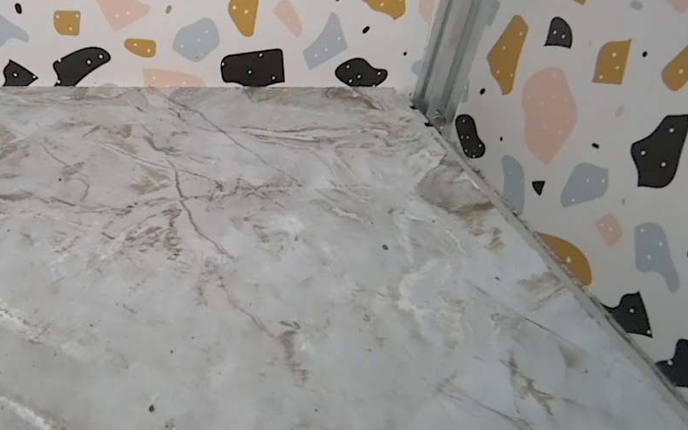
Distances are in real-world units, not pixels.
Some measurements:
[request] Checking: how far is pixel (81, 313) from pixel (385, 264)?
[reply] 16.6 cm
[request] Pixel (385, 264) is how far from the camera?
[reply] 33.5 cm
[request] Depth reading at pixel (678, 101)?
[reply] 38.5 cm
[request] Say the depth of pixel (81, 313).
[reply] 25.2 cm
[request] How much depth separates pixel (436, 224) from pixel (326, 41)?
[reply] 14.1 cm
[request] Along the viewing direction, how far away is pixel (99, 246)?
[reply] 29.1 cm
